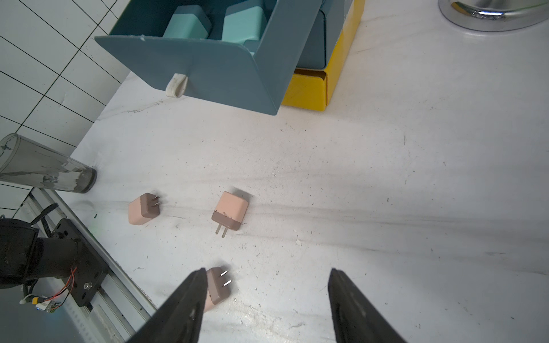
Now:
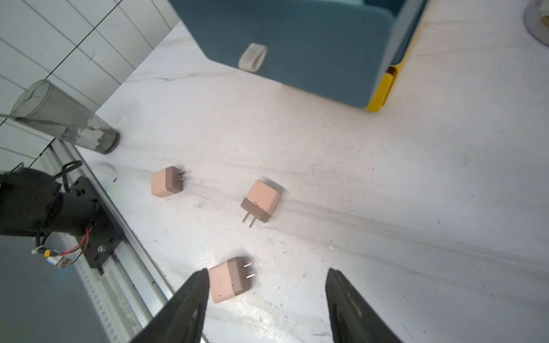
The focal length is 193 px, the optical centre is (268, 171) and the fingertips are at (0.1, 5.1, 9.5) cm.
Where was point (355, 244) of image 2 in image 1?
[318, 235]
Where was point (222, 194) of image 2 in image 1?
[196, 211]
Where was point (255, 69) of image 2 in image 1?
[178, 95]
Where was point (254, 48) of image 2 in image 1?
[176, 78]
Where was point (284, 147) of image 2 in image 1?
[248, 156]
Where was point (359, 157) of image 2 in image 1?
[314, 153]
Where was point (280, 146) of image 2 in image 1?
[244, 156]
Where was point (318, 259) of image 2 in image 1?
[287, 255]
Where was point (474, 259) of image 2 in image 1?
[420, 228]
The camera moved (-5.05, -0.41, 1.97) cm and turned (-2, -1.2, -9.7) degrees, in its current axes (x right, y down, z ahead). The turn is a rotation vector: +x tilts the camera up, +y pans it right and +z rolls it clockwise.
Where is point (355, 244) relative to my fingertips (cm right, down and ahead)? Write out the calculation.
Match in image 1: (318, 235)
Lens distortion: small
With the camera's turn undone = (318, 235) rotated by (2, 1.2, 9.7) degrees = (311, 236)
Disparity in x = 311 − 355 = -44 px
Pixels from centre = 311 − 268 = 43 px
Depth = (focal length × move right − pixels from centre × move ahead) / disparity = (193 × (-5.05) − 43 × 1.97) / (-44) = (-974.65 − 84.71) / (-44) = -1059.36 / (-44) = 24.1 cm
Right of the camera ≈ 10.9 cm
Down from the camera ≈ 8.6 cm
From the fingertips = (right, down, depth) − fingertips = (10.9, 8.6, 24.1) − (0.1, 5.1, 9.5) = (10.8, 3.5, 14.6) cm
Would the fingertips close on that exact spot? no
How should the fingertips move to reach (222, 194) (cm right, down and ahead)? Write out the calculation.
Match in image 1: (196, 211)
Lens distortion: small
With the camera's turn undone = (196, 211) rotated by (2, 1.2, 9.7) degrees = (196, 192)
Disparity in x = 196 − 222 = -26 px
Pixels from centre = 196 − 268 = -72 px
Depth = (focal length × move right − pixels from centre × move ahead) / disparity = (193 × (-5.05) − (-72) × 1.97) / (-26) = (-974.65 − (-141.84)) / (-26) = -832.81 / (-26) = 32.0 cm
Right of the camera ≈ -7.6 cm
Down from the camera ≈ 3.5 cm
From the fingertips = (right, down, depth) − fingertips = (-7.6, 3.5, 32.0) − (0.1, 5.1, 9.5) = (-7.7, -1.6, 22.5) cm
Would the fingertips close on that exact spot? no
